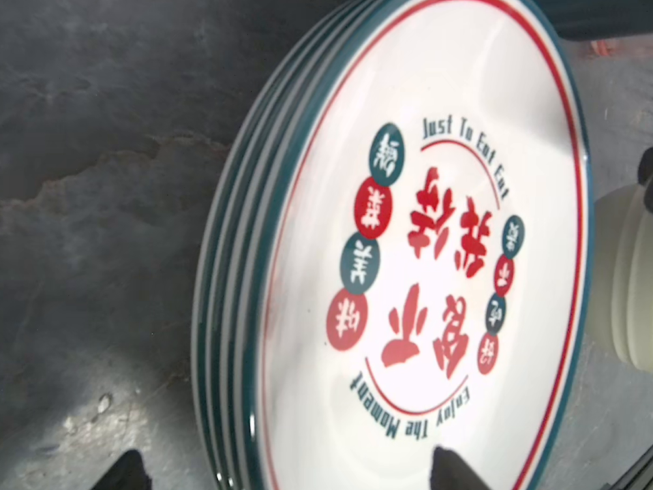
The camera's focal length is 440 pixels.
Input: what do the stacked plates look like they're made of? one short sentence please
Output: they look like they're made of a glossy ceramic or melamine.
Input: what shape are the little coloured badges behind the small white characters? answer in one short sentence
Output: they're round, like small filled circles.
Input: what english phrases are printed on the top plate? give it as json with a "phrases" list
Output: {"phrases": ["Just To Eat Eat", "Enjoy The Moment"]}
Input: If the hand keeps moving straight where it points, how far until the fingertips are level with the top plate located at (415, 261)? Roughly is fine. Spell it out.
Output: seven centimetres
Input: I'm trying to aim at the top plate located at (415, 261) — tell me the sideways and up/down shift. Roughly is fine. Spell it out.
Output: right: five centimetres, up: zero centimetres
